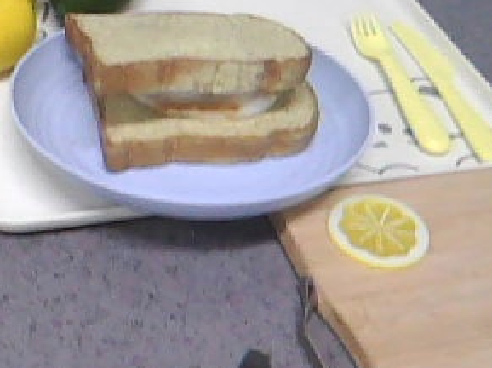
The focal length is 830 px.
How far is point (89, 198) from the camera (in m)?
0.496
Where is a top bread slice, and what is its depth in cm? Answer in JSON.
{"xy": [193, 55], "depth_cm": 46.8}
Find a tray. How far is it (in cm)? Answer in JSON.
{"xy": [11, 191], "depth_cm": 49.5}
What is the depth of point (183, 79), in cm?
46.8
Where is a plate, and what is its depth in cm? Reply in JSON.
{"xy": [53, 108], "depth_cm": 52.6}
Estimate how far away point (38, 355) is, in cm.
42.3
